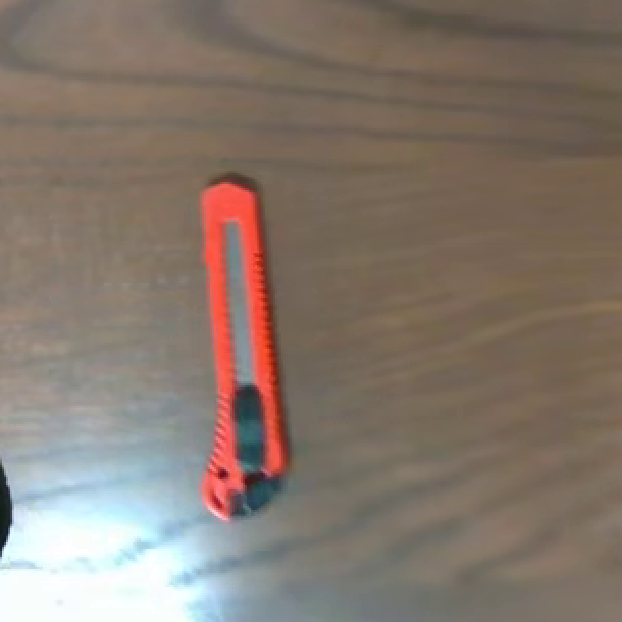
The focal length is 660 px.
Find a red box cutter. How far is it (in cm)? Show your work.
Position in the image: (247, 463)
Endpoints: (244, 184), (244, 514)
Size in the image = 514 − 184 = 330 px
Physical size ≈ 14.8 cm
Distance from the camera = focal length × physical size ÷ size in the image = 660 × 14.8 ÷ 330 = 29.6 cm
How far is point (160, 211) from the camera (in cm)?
30.6
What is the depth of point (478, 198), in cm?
30.6
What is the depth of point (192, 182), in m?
0.31
